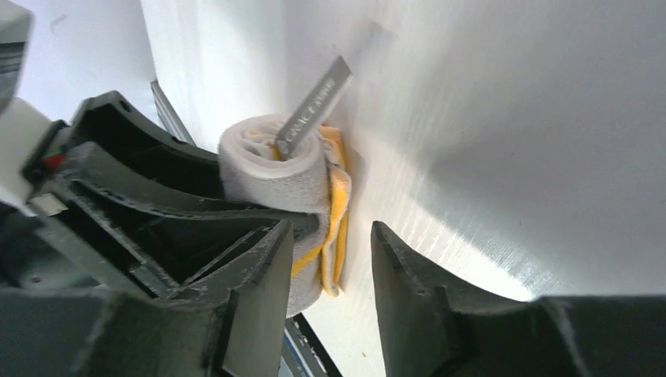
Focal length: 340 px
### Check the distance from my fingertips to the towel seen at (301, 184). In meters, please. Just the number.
0.031

